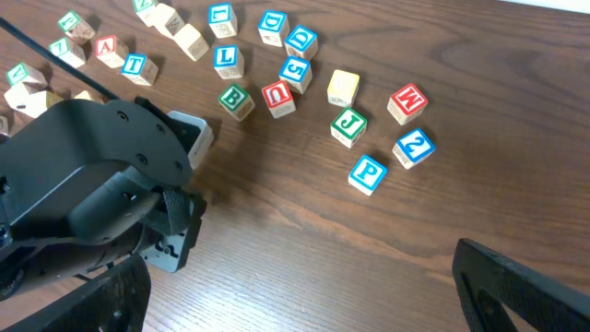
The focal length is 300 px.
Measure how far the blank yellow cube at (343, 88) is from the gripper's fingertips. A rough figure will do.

28 cm

